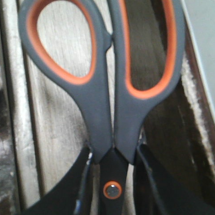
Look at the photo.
Question: Checking: how far is the spot at [153, 204] from my camera right now?
Answer: 3 inches

Question: What depth would a depth sensor at the camera report for the spot at [189, 34]?
Answer: 4 inches

Question: What's the distance from my viewpoint to the scissors at [99, 103]?
Answer: 4 inches

Question: The spot at [164, 57] is how far from the camera?
Answer: 6 inches

